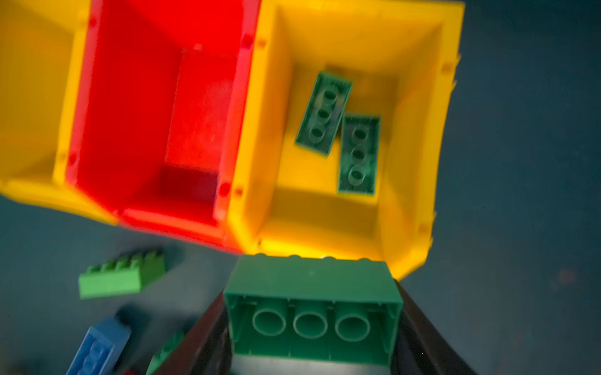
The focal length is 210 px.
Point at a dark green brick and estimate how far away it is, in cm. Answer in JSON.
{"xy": [310, 282], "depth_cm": 7.8}
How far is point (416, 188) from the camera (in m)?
0.131
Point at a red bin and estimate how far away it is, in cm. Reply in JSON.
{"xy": [130, 97], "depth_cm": 17.0}
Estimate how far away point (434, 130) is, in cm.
12.8
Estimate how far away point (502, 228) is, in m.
0.190
